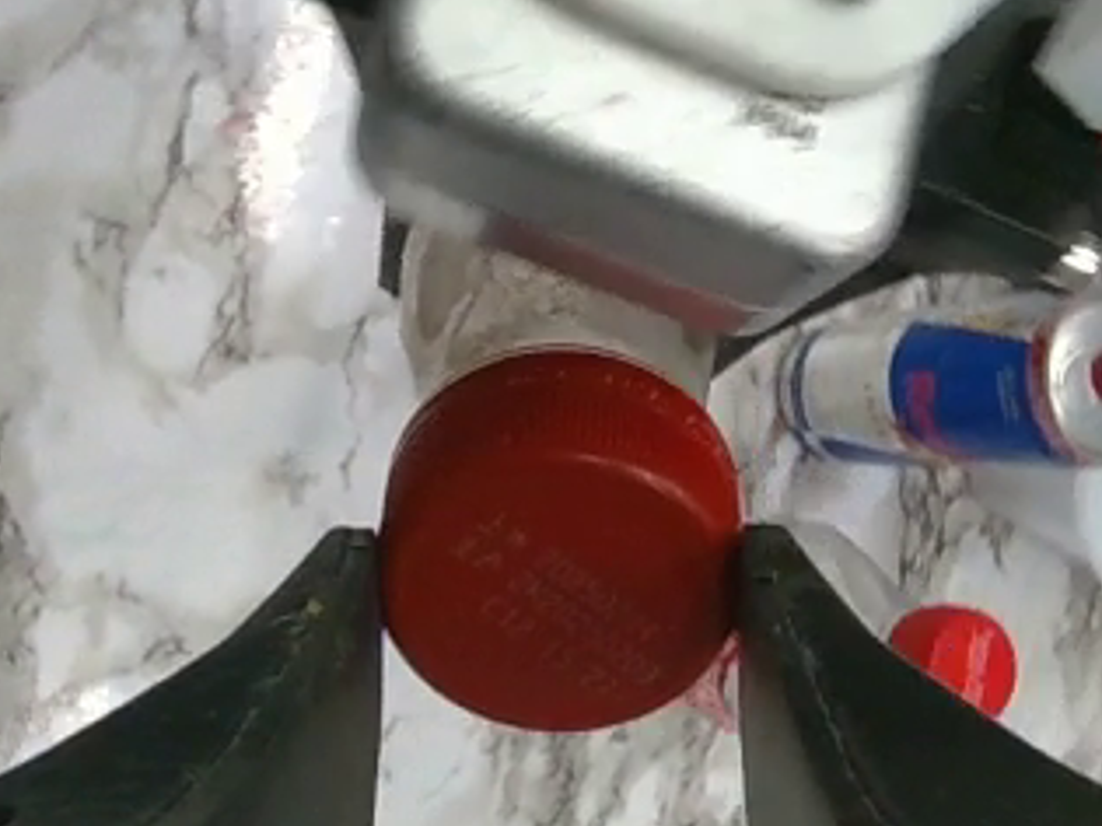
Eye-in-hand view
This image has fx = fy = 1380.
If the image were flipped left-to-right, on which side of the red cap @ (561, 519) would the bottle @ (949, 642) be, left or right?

Left.

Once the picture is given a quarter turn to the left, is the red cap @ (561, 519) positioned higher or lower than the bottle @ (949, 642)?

Lower.

